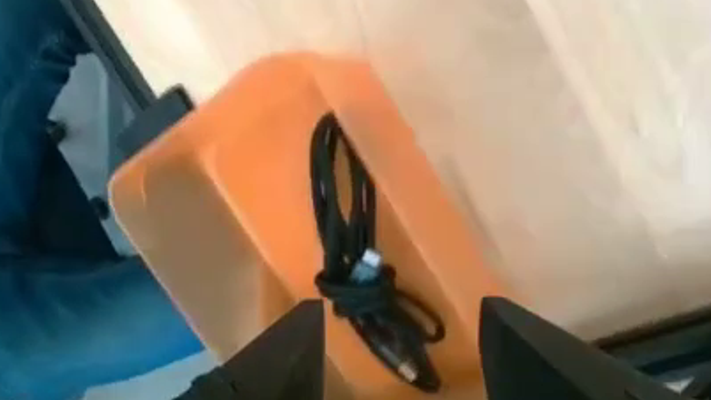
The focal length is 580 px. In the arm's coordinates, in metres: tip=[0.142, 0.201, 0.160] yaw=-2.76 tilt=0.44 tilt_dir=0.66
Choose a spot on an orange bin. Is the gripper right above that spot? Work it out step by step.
Orange bin: at (209, 193)
Going straight down, the gripper lands at: (528, 108)
Error right in the image ≈ -0.157 m
Error up in the image ≈ -0.063 m
Image right, in the arm's axes = (cos(yaw), sin(yaw)) = (cos(-2.76), sin(-2.76)) = (-0.928, -0.372)
Image up, in the arm's axes = (-sin(yaw), cos(yaw)) = (0.372, -0.928)
Move = error right * image right + error up * image up = -0.157 * (-0.928, -0.372) + (-0.063) * (0.372, -0.928) = (0.122, 0.117) m
New position = tip + move = (0.142, 0.201) + (0.122, 0.117) = (0.264, 0.318) m
Length of the move = sqrt(0.122^2 + 0.117^2) = 0.169 m
Lined up (within 0.02 m)? 0.169 >= 0.02, so no
